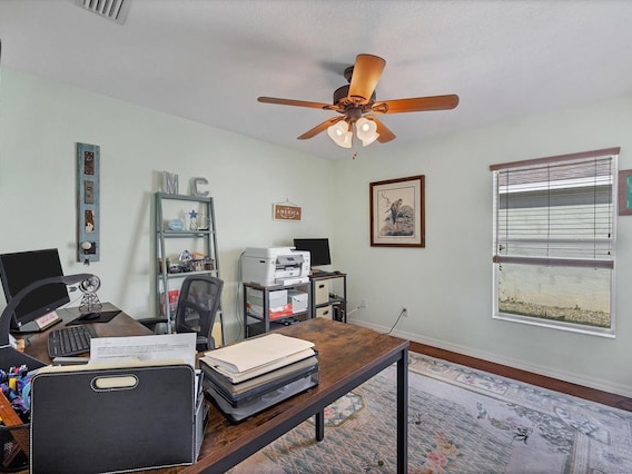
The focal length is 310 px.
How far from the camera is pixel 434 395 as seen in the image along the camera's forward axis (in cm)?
241

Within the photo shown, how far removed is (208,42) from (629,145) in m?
3.12

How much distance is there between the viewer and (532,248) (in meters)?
2.83

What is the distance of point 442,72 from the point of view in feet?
6.63

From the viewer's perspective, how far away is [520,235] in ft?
9.52

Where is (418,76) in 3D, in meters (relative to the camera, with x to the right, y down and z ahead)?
(0.69, -1.08, 2.06)

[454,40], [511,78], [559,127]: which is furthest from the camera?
[559,127]

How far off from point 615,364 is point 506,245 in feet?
3.94

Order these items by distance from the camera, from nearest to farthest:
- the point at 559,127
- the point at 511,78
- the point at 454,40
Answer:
the point at 454,40 → the point at 511,78 → the point at 559,127

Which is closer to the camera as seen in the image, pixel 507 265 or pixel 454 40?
pixel 454 40

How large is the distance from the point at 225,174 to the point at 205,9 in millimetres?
1843

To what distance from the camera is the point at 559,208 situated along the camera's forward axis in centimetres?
271

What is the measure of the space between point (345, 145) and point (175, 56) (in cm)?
119

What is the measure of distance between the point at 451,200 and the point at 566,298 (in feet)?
4.42

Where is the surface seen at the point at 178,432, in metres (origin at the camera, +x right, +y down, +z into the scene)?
(-0.29, 0.41, 0.65)

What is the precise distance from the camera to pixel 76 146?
2.31 meters

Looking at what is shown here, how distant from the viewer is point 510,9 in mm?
1475

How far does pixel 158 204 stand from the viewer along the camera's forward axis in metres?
2.68

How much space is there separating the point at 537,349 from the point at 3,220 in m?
4.28

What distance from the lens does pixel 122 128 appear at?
2535 millimetres

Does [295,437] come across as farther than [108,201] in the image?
No

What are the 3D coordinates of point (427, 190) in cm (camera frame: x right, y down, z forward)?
(127, -52, 348)

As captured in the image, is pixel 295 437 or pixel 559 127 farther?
pixel 559 127
